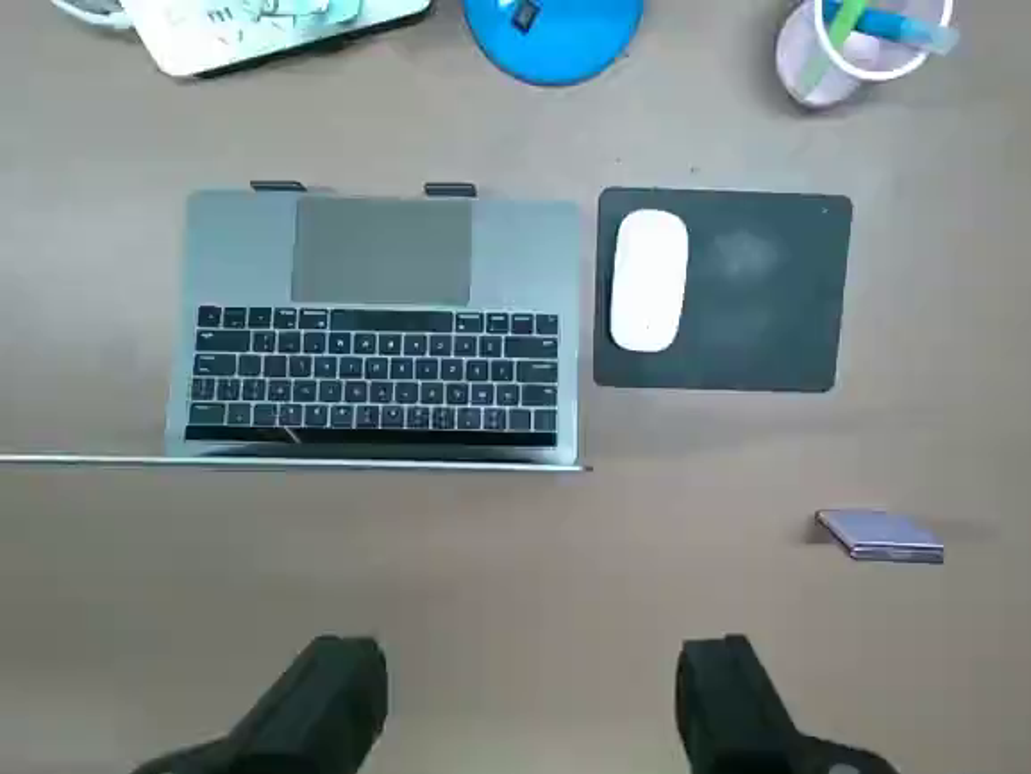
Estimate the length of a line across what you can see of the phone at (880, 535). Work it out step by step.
Physical size ≈ 8.3 cm
Edges: (830, 533), (939, 538)
Size in the image = √((939 - 830)² + (538 - 533)²) = 109 px
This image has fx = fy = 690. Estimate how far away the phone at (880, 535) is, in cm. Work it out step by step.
Depth = focal length × physical size / size in the image = 690 × 8.3 / 109 = 52.5 cm
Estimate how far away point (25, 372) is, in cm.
58.4
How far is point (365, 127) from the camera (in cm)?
54.6
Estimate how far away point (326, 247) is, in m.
0.53
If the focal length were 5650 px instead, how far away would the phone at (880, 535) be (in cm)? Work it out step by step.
Depth = focal length × physical size / size in the image = 5650 × 8.3 / 109 = 430.2 cm
